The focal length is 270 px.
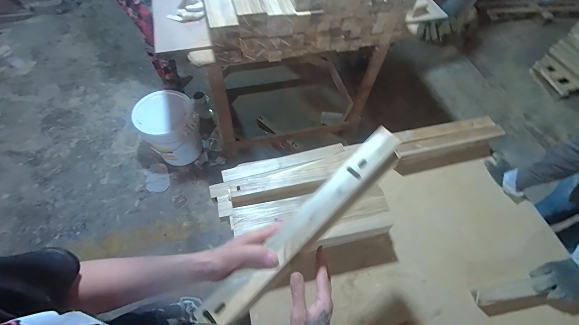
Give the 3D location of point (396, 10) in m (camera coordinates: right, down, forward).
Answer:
(0.386, -0.549, 0.968)

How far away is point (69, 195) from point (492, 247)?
7.013 feet

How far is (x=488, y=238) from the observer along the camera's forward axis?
0.926 metres

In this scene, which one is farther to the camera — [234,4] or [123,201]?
[123,201]

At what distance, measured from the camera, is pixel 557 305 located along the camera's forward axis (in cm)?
81.2

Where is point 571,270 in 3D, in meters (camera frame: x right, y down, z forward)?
(0.835, 0.321, 0.795)

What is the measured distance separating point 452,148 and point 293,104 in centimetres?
125.3

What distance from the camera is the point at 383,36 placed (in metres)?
1.058

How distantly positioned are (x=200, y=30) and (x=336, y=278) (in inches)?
43.03

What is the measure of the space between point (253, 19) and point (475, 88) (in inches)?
86.97

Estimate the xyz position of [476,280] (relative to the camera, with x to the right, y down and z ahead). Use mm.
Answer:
(573, 364, 823)

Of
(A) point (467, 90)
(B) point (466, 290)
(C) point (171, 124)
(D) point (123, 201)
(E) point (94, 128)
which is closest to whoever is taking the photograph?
(B) point (466, 290)

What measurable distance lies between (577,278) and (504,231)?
8.13 inches

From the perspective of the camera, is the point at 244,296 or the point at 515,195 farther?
the point at 515,195

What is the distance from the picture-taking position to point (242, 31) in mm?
878

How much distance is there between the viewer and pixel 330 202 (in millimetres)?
463

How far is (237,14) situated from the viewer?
2.691 ft

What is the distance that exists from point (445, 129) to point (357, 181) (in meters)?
0.731

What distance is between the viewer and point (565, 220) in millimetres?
1239

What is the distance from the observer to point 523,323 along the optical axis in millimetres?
792

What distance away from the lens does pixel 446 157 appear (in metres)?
1.034

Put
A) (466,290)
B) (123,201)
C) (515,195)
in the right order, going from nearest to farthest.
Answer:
(466,290)
(515,195)
(123,201)

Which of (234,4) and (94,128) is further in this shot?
(94,128)
